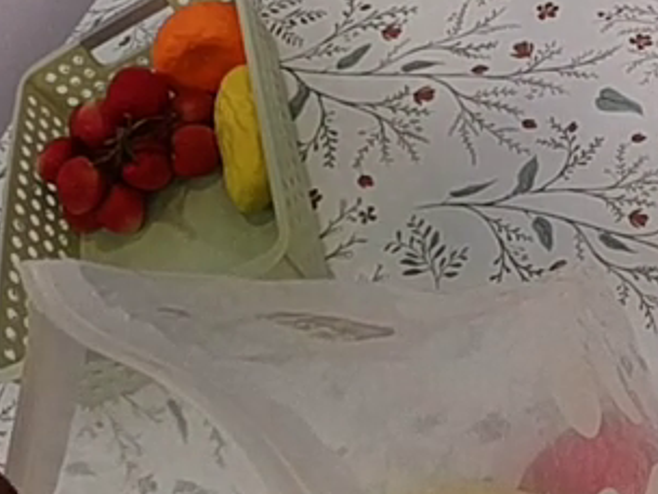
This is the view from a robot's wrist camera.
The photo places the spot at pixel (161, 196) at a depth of 0.540 m.
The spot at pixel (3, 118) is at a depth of 0.752 m.
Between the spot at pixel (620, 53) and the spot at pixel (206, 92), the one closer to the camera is the spot at pixel (620, 53).
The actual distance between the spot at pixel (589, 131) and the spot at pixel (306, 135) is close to 0.197 m.
